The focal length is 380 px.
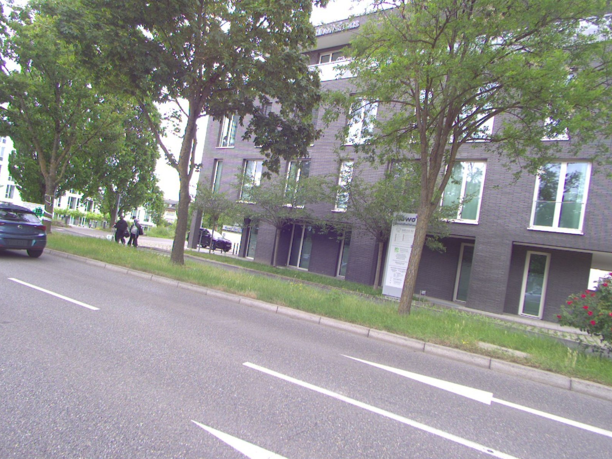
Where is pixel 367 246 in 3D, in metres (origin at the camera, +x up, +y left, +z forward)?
(-0.80, -3.01, 18.87)

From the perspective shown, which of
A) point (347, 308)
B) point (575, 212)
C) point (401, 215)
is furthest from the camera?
point (575, 212)

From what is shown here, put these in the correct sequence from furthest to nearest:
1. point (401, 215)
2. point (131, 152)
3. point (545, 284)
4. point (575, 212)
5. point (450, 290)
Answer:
point (131, 152) → point (450, 290) → point (545, 284) → point (575, 212) → point (401, 215)

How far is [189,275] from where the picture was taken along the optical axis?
33.3 ft

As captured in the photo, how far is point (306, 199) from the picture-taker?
17979 mm

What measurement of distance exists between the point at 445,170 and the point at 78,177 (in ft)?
98.3

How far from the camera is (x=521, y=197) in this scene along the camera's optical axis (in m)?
15.6

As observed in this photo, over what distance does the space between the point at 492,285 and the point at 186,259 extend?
41.5 feet

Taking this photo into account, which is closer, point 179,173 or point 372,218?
point 179,173

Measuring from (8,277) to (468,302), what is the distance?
1571 centimetres

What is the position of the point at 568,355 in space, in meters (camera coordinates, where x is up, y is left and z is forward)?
(-2.05, -4.43, 6.59)

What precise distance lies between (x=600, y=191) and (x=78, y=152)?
2199 centimetres

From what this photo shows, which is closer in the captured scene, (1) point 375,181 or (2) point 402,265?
(2) point 402,265

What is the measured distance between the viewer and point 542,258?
768 inches

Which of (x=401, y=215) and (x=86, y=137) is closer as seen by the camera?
(x=401, y=215)

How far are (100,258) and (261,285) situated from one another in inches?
212

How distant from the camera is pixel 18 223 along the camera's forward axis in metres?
9.55

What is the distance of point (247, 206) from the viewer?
2047 cm

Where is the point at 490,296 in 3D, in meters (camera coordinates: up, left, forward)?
(-2.65, -7.50, 15.76)

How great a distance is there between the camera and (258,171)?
89.7 ft

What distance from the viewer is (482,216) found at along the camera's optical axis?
16253 mm

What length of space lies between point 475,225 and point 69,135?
20.7 meters

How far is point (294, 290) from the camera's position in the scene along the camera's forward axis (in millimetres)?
10606
